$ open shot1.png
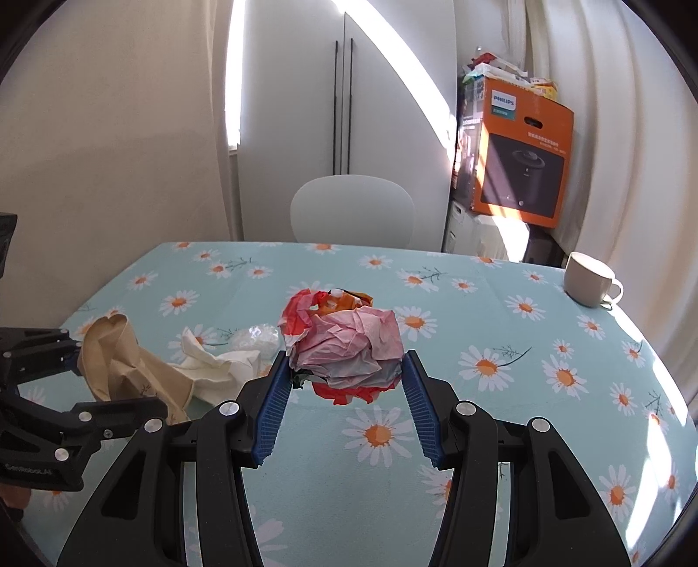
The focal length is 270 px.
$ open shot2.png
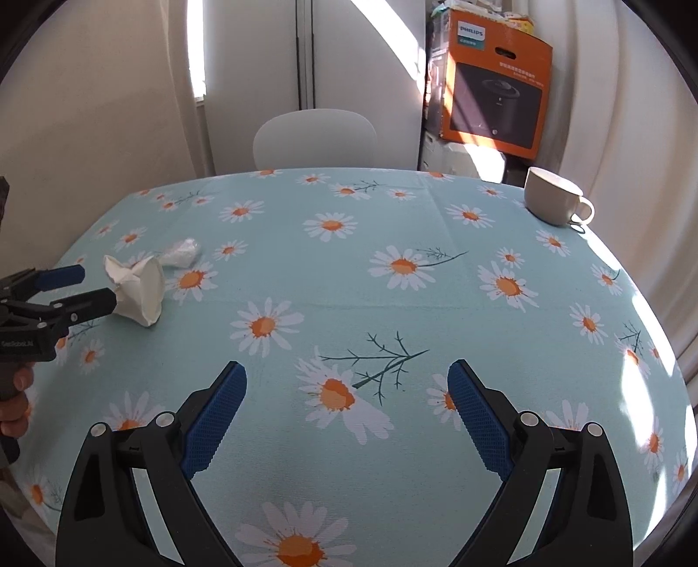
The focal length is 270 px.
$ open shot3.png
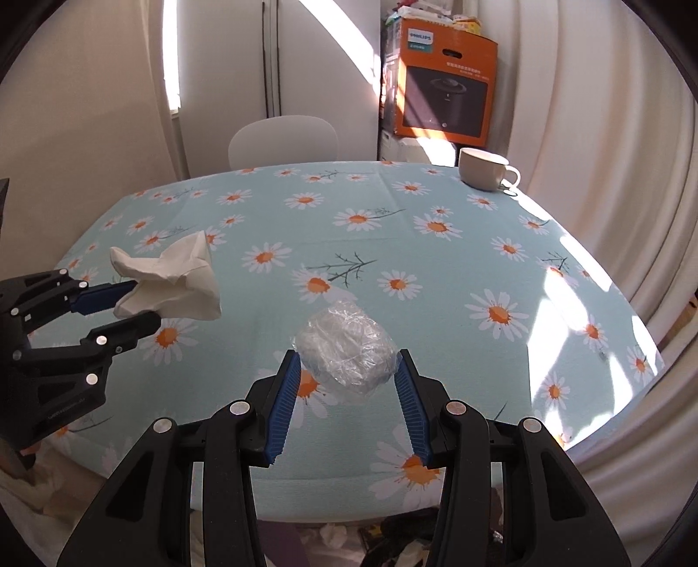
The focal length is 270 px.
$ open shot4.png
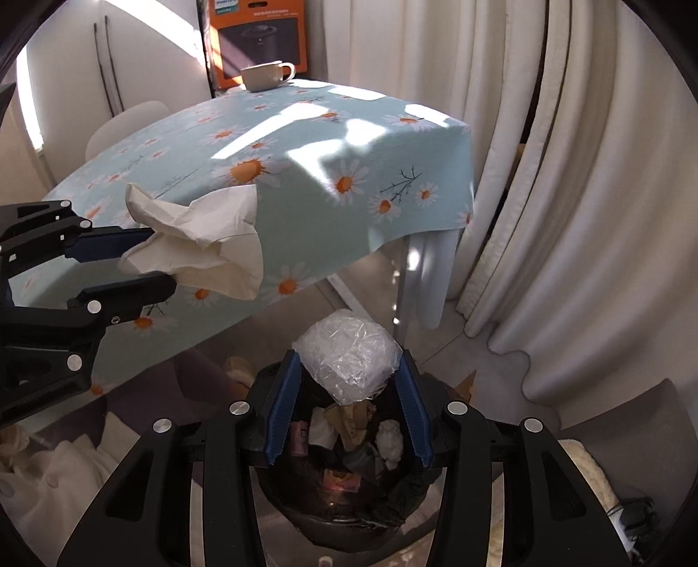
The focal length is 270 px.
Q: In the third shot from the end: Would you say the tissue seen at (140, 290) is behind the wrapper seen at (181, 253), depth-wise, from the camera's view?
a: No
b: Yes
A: a: No
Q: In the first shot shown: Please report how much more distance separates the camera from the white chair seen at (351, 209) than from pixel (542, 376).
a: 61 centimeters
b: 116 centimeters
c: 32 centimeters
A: a: 61 centimeters
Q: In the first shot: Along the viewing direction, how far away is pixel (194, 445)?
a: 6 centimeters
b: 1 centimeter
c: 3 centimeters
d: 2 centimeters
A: a: 6 centimeters
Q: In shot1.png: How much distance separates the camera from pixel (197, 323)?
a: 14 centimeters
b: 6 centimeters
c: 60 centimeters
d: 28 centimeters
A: d: 28 centimeters
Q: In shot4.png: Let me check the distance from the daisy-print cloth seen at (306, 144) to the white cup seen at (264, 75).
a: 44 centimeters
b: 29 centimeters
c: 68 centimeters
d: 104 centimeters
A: a: 44 centimeters
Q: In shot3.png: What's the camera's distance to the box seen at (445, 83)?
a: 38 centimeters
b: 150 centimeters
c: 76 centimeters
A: c: 76 centimeters
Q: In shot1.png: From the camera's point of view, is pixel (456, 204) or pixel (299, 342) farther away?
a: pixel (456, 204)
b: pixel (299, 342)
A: a: pixel (456, 204)
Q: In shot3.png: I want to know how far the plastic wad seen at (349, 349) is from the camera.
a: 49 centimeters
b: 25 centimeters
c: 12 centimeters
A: c: 12 centimeters
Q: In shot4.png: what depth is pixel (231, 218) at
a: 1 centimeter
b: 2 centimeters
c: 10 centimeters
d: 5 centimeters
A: c: 10 centimeters
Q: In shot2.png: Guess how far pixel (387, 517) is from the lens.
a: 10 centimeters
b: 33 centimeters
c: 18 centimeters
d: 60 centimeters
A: a: 10 centimeters
